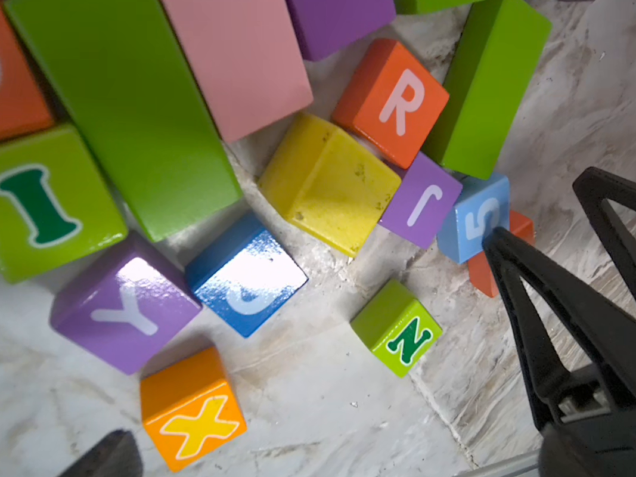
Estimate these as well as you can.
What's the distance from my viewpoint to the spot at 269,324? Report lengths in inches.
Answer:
6.4
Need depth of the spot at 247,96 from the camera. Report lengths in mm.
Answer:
109
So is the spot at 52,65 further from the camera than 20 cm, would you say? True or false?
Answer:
False
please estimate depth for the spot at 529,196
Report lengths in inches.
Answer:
7.9
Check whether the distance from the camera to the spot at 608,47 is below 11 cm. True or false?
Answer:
False
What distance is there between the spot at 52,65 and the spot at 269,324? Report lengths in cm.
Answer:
10.7
